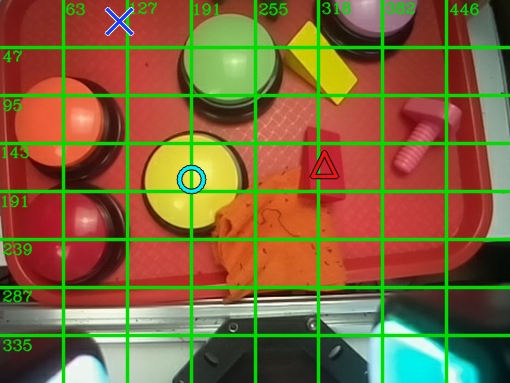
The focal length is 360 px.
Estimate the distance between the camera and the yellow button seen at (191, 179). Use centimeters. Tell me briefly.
It's 26.7 centimetres away.
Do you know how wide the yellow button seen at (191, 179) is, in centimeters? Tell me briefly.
About 6.7 centimetres, judging by the image.
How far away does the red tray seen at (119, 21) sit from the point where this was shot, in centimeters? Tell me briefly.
30.6 centimetres.
